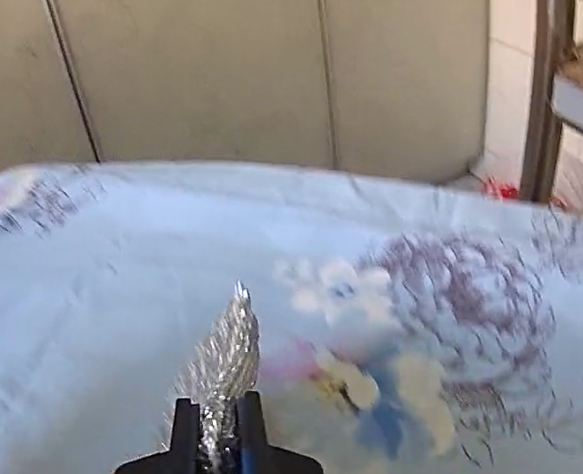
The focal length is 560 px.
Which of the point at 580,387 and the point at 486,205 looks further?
the point at 486,205

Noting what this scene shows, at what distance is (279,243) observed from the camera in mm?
337

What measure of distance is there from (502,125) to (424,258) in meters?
0.923

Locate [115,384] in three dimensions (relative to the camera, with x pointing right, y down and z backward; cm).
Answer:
(-8.7, 7.4, -26.5)

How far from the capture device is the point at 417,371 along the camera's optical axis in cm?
25.8

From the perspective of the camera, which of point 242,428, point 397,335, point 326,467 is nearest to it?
point 242,428

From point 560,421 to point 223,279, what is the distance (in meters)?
0.198

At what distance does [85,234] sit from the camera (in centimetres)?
36.4

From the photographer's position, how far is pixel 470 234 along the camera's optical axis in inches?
12.21

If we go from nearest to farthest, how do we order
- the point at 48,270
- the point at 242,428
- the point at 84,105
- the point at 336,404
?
the point at 242,428 < the point at 336,404 < the point at 48,270 < the point at 84,105

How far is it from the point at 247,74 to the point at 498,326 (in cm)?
66.8

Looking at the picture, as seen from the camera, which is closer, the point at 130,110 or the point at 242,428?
the point at 242,428

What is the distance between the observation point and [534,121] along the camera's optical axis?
0.505 meters

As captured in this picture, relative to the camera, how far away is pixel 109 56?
0.730 meters

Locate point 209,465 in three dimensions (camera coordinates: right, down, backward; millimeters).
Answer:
(-17, 50, -114)

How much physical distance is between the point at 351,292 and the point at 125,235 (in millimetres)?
155

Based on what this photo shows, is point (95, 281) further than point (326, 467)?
Yes

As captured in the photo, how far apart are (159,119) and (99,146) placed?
9.9 cm

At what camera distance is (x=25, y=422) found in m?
0.246

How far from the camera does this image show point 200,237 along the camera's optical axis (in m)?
0.346

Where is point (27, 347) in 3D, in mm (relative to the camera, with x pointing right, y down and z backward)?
(-148, 62, -288)

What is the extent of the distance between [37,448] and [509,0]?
1049 millimetres

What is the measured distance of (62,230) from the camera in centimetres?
37.2
